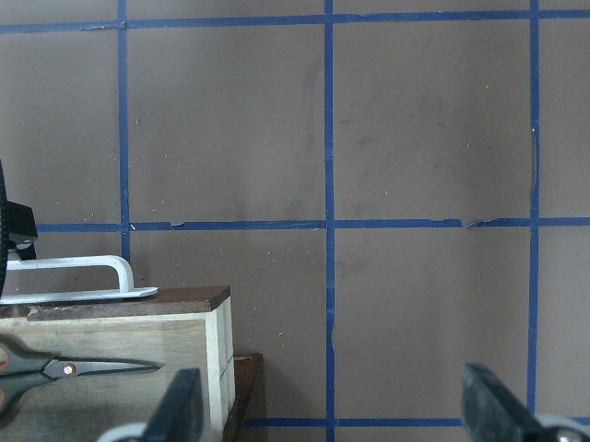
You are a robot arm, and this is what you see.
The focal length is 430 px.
[request] whats the distance gripper tips -> the scissors
Report lengths in m. Roughly is fine. Just the number.
[reply] 0.29
